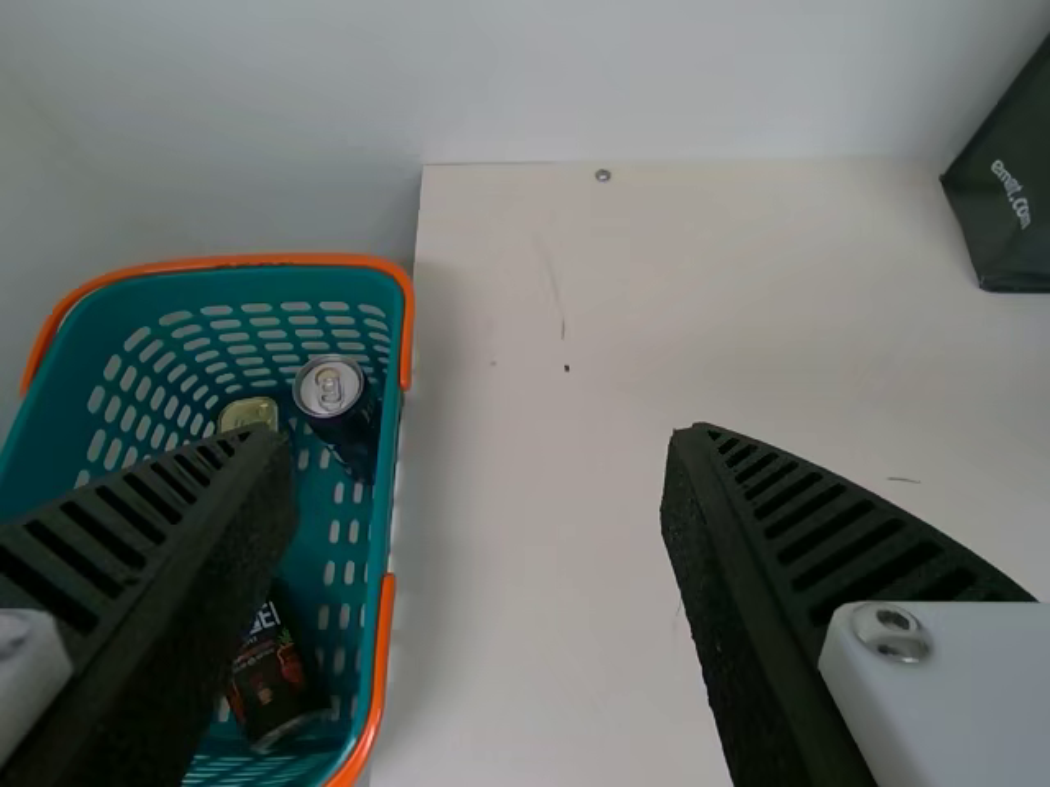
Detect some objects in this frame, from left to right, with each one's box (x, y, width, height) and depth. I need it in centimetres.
teal plastic basket: [0, 254, 413, 533], 52.9 cm
gold can: [218, 397, 61, 36], 59.5 cm
dark soda can: [226, 582, 104, 171], 46.6 cm
dark soda can: [292, 354, 89, 131], 48.6 cm
black bag: [942, 38, 108, 254], 50.5 cm

